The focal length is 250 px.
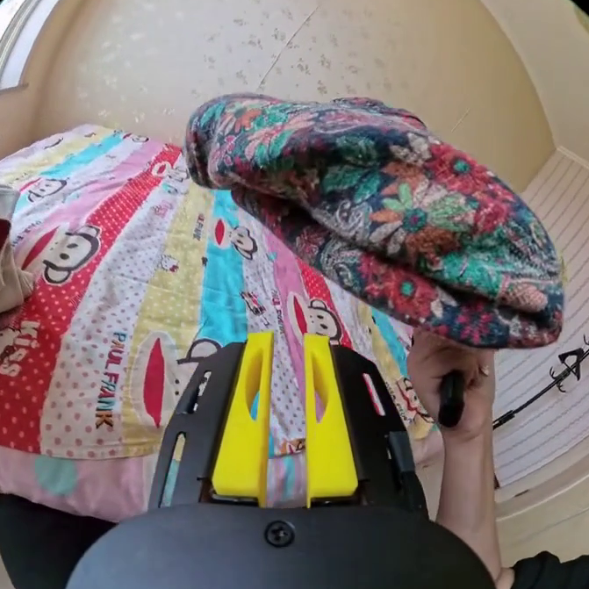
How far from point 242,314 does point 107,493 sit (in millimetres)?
478

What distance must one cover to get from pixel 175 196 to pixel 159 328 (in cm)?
64.8

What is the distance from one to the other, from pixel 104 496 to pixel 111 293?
1.242 ft

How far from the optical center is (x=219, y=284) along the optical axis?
646mm

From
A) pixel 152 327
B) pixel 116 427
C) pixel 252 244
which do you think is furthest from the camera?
pixel 252 244

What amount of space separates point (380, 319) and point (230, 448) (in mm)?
1079

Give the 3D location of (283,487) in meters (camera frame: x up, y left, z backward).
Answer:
(-0.333, 0.019, -0.344)

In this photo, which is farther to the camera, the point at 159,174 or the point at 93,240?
the point at 159,174

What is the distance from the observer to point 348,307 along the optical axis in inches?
37.07

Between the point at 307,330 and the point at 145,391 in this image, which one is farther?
the point at 307,330

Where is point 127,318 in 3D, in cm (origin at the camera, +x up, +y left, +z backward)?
(-3.4, 32.3, -41.6)

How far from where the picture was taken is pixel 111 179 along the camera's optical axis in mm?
742

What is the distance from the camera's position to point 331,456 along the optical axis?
0.202ft

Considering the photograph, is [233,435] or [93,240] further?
[93,240]

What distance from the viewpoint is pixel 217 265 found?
0.702 m

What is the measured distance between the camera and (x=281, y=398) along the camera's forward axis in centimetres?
47.3

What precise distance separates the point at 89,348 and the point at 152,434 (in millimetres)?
187

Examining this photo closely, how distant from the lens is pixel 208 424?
0.228ft

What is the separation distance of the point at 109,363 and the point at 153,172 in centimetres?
95.3

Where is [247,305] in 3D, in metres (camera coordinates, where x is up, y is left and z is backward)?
(-0.028, 0.126, -0.650)

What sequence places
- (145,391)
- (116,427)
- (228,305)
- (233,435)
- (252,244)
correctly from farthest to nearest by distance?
(252,244)
(228,305)
(145,391)
(116,427)
(233,435)

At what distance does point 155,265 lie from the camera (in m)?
0.561

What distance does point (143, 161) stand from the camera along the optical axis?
3.192 feet
